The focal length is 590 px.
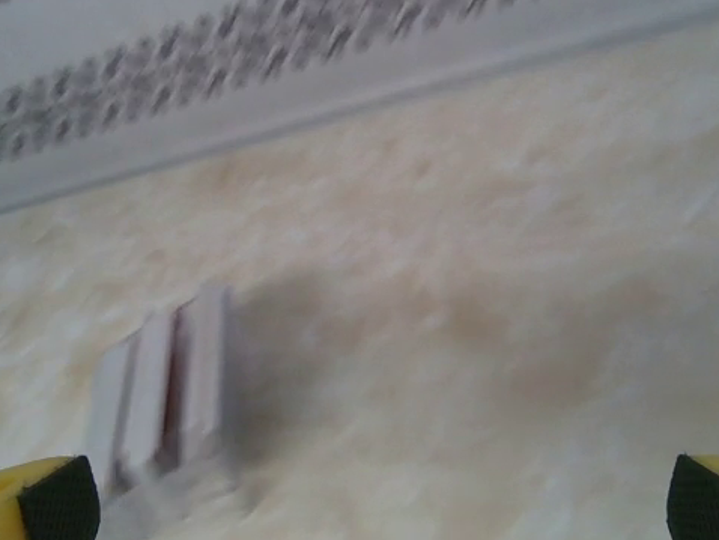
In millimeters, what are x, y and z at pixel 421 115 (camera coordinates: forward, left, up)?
(463, -49, 122)

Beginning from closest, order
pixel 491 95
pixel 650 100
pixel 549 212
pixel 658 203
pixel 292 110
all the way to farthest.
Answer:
pixel 658 203 < pixel 549 212 < pixel 650 100 < pixel 491 95 < pixel 292 110

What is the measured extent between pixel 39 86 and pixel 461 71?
1.252ft

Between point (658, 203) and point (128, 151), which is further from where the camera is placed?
point (128, 151)

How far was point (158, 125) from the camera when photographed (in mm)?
568

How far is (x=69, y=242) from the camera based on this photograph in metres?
0.55

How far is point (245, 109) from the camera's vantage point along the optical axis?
0.54m

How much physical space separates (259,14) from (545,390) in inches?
14.42

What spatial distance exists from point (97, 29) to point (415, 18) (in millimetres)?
266

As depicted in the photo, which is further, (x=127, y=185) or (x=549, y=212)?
(x=127, y=185)

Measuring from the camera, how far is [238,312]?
40.4cm

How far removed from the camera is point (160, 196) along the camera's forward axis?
0.54 m

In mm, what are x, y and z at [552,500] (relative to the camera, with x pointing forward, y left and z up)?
(254, -84, -100)

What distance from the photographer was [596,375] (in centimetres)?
28.0

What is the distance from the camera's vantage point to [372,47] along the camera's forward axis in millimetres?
487

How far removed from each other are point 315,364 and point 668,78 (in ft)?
0.98

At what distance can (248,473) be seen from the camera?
1.058 ft

